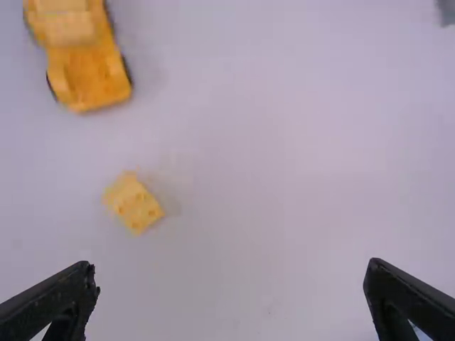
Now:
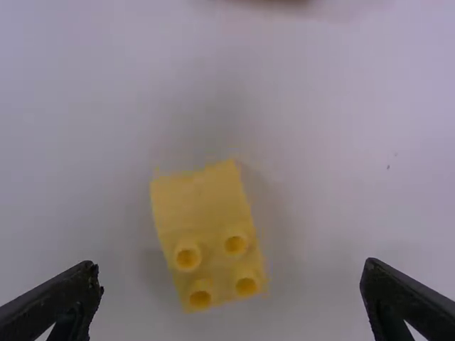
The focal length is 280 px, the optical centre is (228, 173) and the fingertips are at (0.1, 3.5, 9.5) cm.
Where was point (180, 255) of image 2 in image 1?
[121, 211]
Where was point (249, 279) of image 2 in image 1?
[152, 211]
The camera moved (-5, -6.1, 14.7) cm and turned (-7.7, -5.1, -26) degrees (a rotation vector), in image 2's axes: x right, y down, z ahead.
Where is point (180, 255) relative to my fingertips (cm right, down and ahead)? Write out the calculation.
Same point in image 1: (121, 211)
Lens distortion: small
With the camera's turn undone = (121, 211) rotated by (7.7, 5.1, 26) degrees = (150, 130)
Shift in y = 130 - 255 = -125 px
Pixels from centre = 130 - 173 = -43 px
Depth = (focal length * move down - pixels from centre * move ahead) / shift = (280 * (-6.1) - (-43) * 14.7) / (-125) = (-1708 - (-632.1)) / (-125) = -1075.9 / (-125) = 8.6 cm
Right of the camera = (x - centre x) * depth / focal length = (180 - 228) * 8.6 / 280 = -1.5 cm
Down from the camera = (y - centre y) * depth / focal length = (255 - 173) * 8.6 / 280 = 2.5 cm
Offset = (right, down, depth) - fingertips = (-1.5, 2.5, 8.6) - (0.1, 3.5, 9.5) = (-1.6, -1.0, -0.9) cm
Between the fingers? maybe
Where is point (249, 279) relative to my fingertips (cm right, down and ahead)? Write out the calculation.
Same point in image 1: (152, 211)
Lens distortion: small
With the camera's turn undone = (152, 211) rotated by (7.7, 5.1, 26) degrees = (177, 143)
Shift in y = 143 - 279 = -136 px
Pixels from centre = 143 - 173 = -30 px
Depth = (focal length * move down - pixels from centre * move ahead) / shift = (280 * (-6.1) - (-30) * 14.7) / (-136) = (-1708 - (-441)) / (-136) = -1267 / (-136) = 9.3 cm
Right of the camera = (x - centre x) * depth / focal length = (249 - 228) * 9.3 / 280 = 0.7 cm
Down from the camera = (y - centre y) * depth / focal length = (279 - 173) * 9.3 / 280 = 3.5 cm
Offset = (right, down, depth) - fingertips = (0.7, 3.5, 9.3) - (0.1, 3.5, 9.5) = (0.6, 0.0, -0.2) cm
Between the fingers? yes
